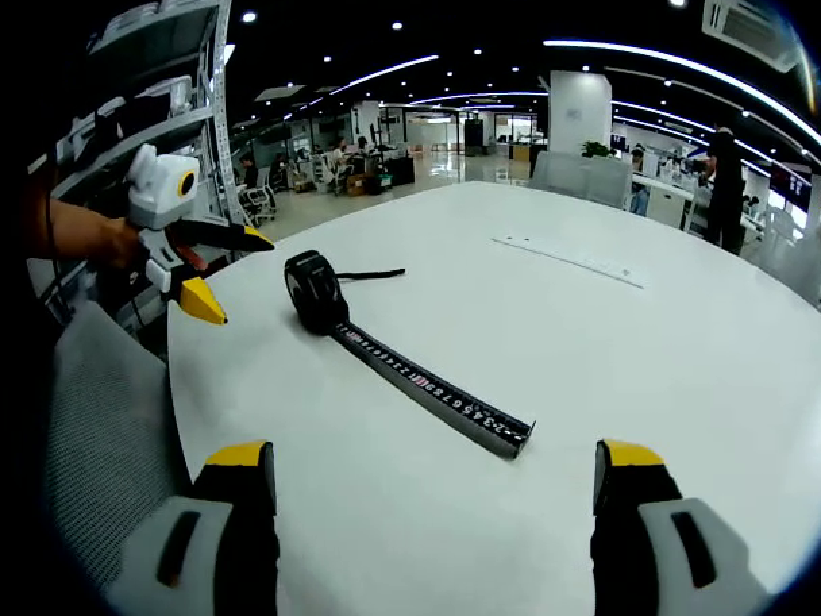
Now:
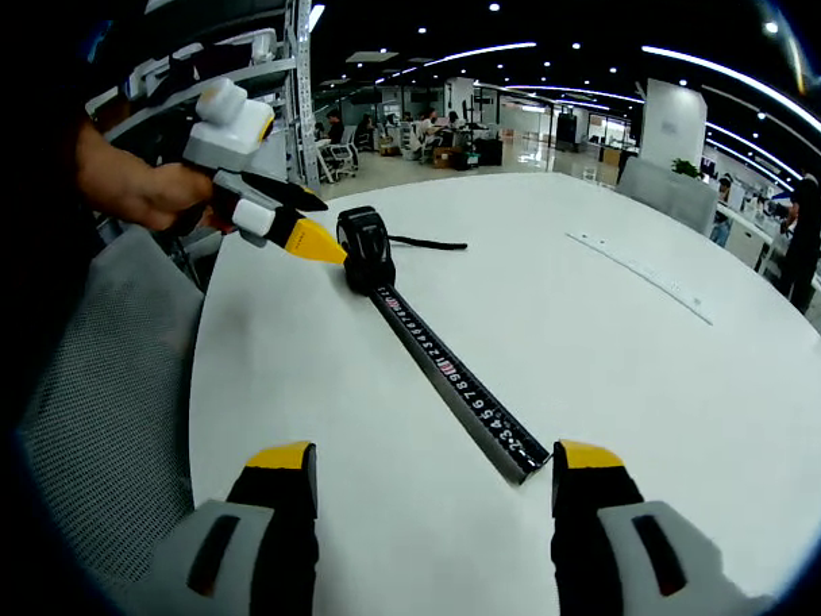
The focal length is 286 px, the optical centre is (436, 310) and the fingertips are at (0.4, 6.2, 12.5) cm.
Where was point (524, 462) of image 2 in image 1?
[512, 439]
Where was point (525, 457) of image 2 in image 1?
[511, 434]
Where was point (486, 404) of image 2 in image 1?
[464, 402]
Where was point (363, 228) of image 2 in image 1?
[313, 272]
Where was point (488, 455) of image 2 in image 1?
[478, 442]
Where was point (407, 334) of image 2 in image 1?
[375, 360]
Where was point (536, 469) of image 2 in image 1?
[524, 441]
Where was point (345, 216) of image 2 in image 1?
[292, 264]
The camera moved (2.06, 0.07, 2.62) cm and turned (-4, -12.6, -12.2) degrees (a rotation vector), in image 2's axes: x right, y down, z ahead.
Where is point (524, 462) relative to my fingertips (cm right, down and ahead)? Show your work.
Same point in image 1: (512, 439)
Lens distortion: too large to triangulate
Estimated depth ≈ 15.2 cm
Right of the camera ≈ 5.4 cm
Down from the camera ≈ 9.3 cm
From the fingertips = (right, down, depth) - fingertips = (5.4, 9.3, 15.2) - (0.4, 6.2, 12.5) = (5.0, 3.1, 2.7) cm
If I closed now, would that point be between the fingertips? no
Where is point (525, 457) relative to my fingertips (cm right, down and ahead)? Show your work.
Same point in image 1: (511, 434)
Lens distortion: too large to triangulate
Estimated depth ≈ 15.5 cm
Right of the camera ≈ 5.6 cm
Down from the camera ≈ 9.1 cm
From the fingertips = (right, down, depth) - fingertips = (5.6, 9.1, 15.5) - (0.4, 6.2, 12.5) = (5.2, 2.9, 3.0) cm
If I closed now, would that point be between the fingertips? no
